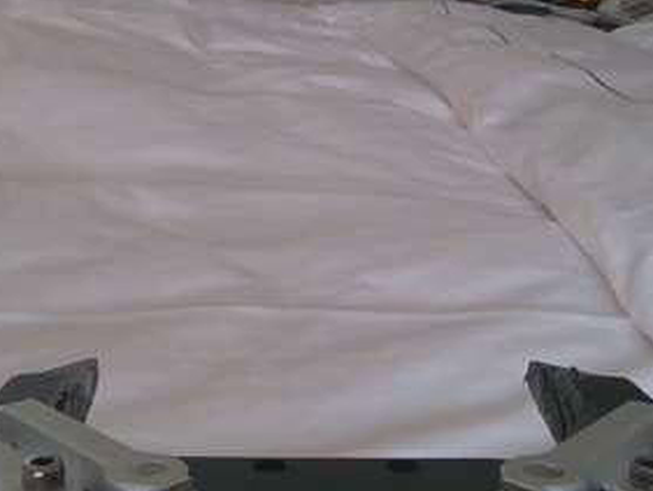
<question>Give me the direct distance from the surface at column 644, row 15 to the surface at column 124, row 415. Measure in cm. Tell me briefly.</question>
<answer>About 214 cm.</answer>
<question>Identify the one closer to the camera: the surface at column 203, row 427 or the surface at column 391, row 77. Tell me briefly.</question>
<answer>the surface at column 203, row 427</answer>
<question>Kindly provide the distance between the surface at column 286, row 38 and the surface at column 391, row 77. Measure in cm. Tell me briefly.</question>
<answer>Looks like 32 cm.</answer>
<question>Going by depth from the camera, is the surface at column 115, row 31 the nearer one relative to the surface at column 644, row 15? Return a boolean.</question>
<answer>true</answer>
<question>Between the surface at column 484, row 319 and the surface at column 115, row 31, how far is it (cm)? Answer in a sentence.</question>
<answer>That's roughly 83 cm.</answer>
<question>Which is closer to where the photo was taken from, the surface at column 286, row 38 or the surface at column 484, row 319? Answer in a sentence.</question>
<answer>That would be the surface at column 484, row 319.</answer>
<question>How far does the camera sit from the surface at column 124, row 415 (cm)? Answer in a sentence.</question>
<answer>I'd say 41 cm.</answer>
